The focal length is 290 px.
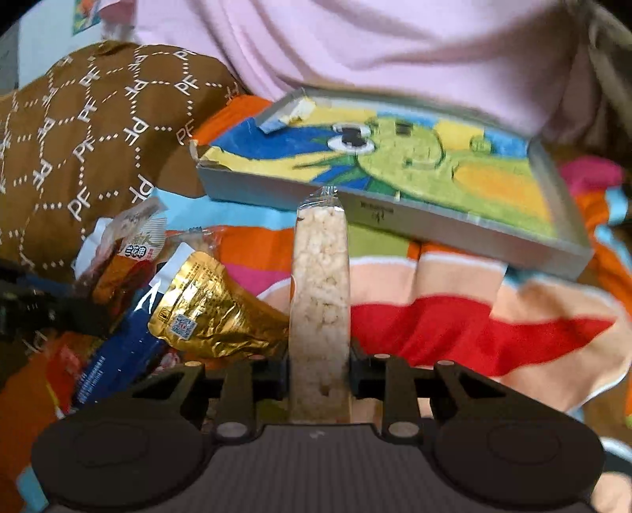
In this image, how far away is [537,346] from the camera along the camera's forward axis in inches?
6.57

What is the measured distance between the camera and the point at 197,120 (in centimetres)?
31.4

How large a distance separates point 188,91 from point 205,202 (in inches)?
6.58

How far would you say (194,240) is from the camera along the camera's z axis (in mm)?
206

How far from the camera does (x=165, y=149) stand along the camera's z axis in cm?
28.5

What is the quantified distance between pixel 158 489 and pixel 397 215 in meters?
0.204

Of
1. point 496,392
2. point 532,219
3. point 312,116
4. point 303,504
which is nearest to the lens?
point 303,504

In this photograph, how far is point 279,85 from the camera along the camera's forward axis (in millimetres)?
373

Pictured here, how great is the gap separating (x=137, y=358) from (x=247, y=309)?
0.267 feet

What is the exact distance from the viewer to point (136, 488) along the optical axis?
3.2cm

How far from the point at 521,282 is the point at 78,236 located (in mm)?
412

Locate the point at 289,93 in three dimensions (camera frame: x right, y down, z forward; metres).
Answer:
(-0.041, -0.258, 0.358)

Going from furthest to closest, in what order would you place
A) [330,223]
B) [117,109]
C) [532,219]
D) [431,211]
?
[117,109], [532,219], [431,211], [330,223]

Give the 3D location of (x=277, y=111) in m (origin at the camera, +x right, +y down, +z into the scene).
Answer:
(-0.053, -0.215, 0.341)

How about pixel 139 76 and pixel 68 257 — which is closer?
pixel 68 257

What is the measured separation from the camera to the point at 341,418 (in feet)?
0.356

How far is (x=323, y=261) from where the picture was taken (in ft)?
0.441

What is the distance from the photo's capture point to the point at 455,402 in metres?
0.064

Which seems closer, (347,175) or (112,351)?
(112,351)

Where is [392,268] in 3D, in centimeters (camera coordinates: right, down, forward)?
(5.4, -0.5, 21.0)

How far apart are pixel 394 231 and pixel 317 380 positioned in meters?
0.142

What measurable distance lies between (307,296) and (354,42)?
0.390 meters

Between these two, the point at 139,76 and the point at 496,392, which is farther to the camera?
the point at 139,76
